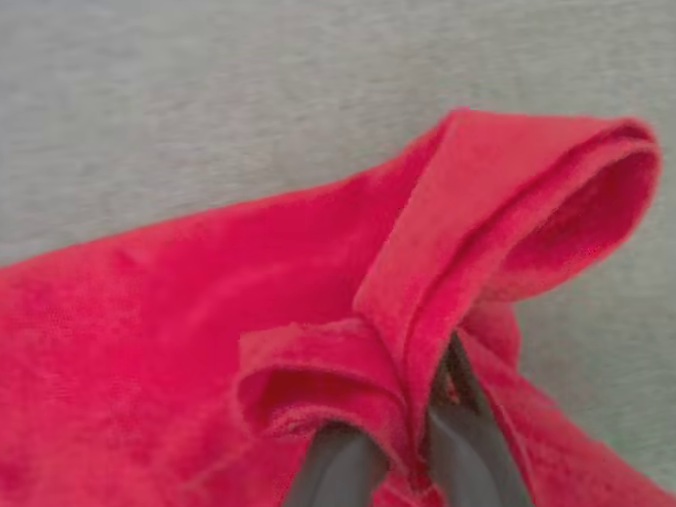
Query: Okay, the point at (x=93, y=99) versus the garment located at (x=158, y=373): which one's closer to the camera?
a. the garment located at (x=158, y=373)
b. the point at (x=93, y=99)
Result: a
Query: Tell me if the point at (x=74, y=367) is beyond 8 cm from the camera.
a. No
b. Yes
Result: b
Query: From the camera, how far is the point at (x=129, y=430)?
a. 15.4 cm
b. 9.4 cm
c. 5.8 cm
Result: a
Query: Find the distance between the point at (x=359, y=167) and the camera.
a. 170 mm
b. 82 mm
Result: a
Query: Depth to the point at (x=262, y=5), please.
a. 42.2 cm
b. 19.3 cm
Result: b
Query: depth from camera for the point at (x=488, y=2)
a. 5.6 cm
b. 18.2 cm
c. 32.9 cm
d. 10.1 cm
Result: b
